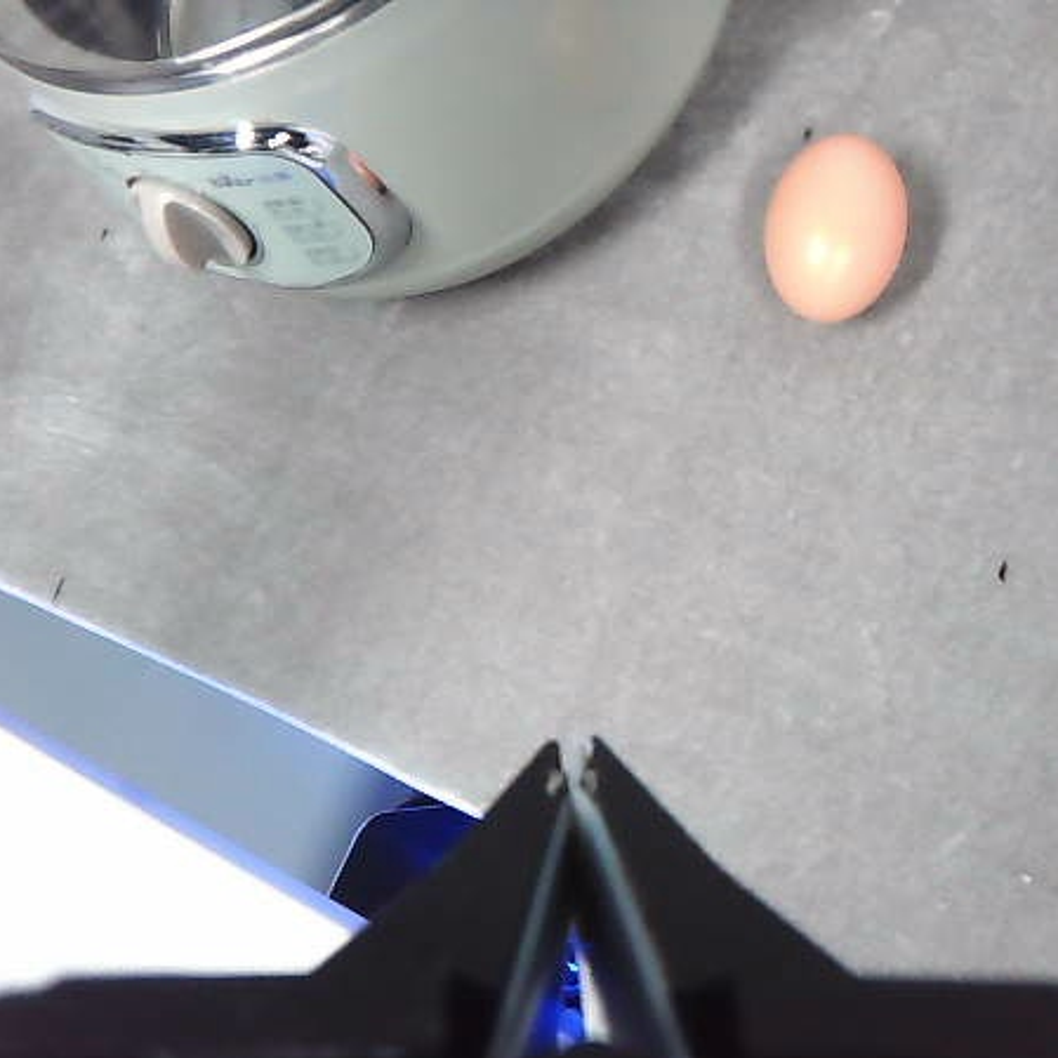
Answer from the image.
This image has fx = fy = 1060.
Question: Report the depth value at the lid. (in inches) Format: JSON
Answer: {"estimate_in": 12.6}

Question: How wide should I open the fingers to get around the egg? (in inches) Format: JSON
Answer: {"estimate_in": 1.7}

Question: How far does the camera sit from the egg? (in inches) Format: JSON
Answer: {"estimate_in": 12.5}

